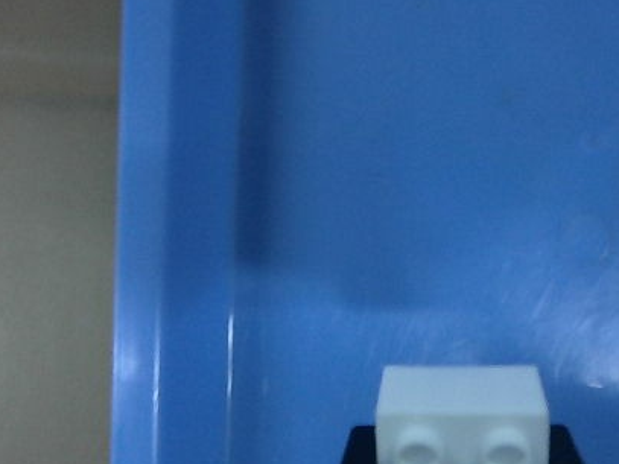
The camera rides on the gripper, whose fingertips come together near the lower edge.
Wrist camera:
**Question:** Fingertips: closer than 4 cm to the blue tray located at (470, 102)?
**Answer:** No

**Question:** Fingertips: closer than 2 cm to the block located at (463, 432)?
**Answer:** No

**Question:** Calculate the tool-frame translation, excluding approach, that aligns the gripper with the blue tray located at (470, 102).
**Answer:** 0.6 cm right / 8.3 cm up

